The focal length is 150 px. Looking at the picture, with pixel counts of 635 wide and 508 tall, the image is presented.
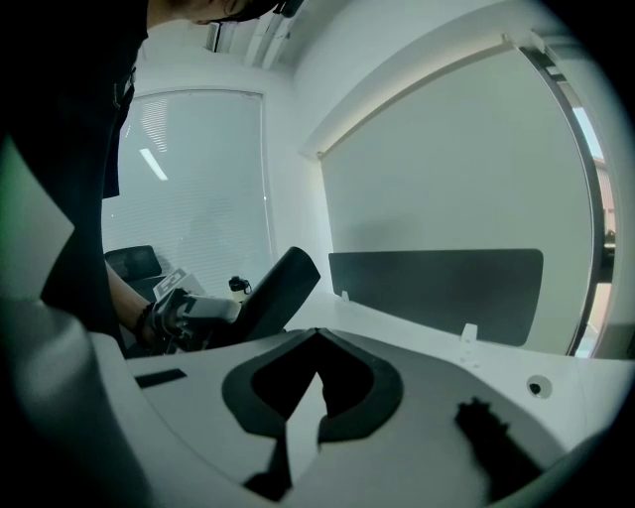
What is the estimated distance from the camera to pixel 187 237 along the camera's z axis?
0.668 m

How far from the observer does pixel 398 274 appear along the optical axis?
461 mm

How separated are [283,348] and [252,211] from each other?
35.49 inches

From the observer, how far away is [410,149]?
18.17 inches

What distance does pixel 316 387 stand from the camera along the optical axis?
0.272 metres

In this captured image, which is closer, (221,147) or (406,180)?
(406,180)

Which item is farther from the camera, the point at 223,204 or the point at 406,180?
the point at 223,204

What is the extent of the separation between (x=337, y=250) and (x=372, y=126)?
0.724 meters

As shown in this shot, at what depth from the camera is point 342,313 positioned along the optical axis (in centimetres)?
62.7

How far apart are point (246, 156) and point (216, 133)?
0.913 ft

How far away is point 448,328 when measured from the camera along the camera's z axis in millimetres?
326

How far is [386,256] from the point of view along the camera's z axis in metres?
0.489

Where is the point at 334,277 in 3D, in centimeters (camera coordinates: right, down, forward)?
(8.6, 13.1, 77.7)

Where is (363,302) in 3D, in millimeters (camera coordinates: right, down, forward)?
(197, 218, 622)

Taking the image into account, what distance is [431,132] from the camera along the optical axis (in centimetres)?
37.3

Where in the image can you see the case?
(283,286)

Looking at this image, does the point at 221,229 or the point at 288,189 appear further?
the point at 288,189

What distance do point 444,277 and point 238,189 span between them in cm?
104.4
